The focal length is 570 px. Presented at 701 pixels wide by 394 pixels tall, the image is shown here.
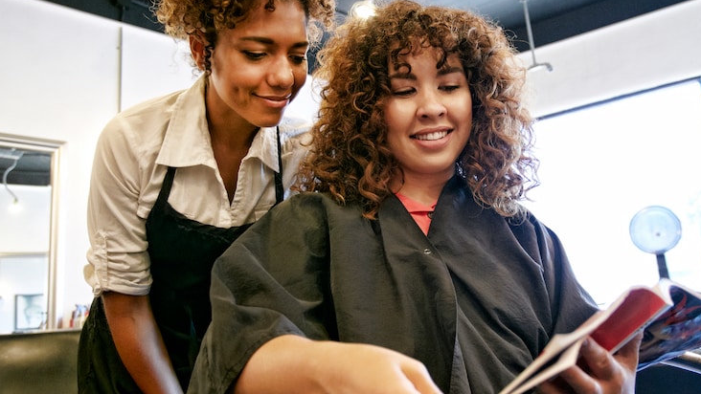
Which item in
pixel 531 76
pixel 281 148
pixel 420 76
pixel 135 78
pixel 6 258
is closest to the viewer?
pixel 420 76

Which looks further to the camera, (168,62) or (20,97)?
(168,62)

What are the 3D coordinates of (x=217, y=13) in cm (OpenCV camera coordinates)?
(-27, -38, 119)

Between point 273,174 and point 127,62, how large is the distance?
3.02 meters

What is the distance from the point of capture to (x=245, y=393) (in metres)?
0.76

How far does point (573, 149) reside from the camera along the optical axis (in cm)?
492

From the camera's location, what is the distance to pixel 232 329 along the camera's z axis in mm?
792

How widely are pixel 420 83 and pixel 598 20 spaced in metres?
4.30

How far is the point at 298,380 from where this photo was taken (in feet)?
2.27

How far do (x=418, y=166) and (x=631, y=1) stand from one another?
4.41 metres

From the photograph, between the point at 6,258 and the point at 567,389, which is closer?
the point at 567,389

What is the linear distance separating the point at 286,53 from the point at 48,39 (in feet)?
9.97

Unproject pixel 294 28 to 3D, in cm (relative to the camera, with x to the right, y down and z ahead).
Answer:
(-12, -36, 122)

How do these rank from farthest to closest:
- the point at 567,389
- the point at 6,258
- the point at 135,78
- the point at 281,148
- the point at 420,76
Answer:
the point at 135,78, the point at 6,258, the point at 281,148, the point at 420,76, the point at 567,389

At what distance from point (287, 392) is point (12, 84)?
11.3ft

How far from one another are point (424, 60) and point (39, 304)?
9.89 feet

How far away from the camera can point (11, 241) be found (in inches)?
131

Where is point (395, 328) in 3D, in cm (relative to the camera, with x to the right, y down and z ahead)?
(7, 21, 92)

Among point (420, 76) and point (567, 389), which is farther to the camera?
point (420, 76)

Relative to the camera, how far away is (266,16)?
3.89ft

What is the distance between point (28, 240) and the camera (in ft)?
11.0

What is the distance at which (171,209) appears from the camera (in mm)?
1275

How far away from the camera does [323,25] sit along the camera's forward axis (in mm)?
1445
